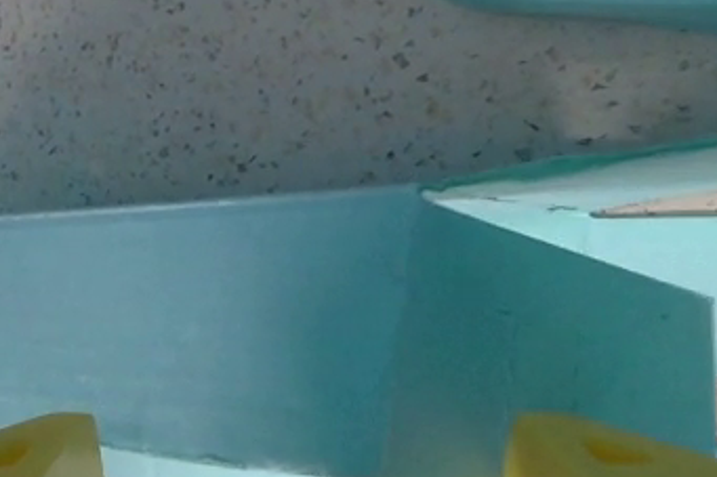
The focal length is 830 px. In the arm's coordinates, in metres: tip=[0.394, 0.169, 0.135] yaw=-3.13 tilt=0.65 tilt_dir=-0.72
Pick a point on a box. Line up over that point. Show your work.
Box: at (244, 328)
Going straight down, the gripper lands at: (305, 449)
Error right in the picture: about -0.014 m
Error up in the picture: about 0.011 m
Picture right, in the arm's axes = (cos(yaw), sin(yaw)) = (cos(-3.13), sin(-3.13)) = (-1.000, -0.012)
Picture up, in the arm's axes = (-sin(yaw), cos(yaw)) = (0.012, -1.000)
Move = error right * picture right + error up * picture up = -0.014 * (-1.000, -0.012) + 0.011 * (0.012, -1.000) = (0.014, -0.011) m
New position = tip + move = (0.394, 0.169) + (0.014, -0.011) = (0.408, 0.158) m
Length of the move = sqrt(0.014^2 + (-0.011)^2) = 0.018 m
Already lined up (within 0.02 m)? 0.018 < 0.02, so yes
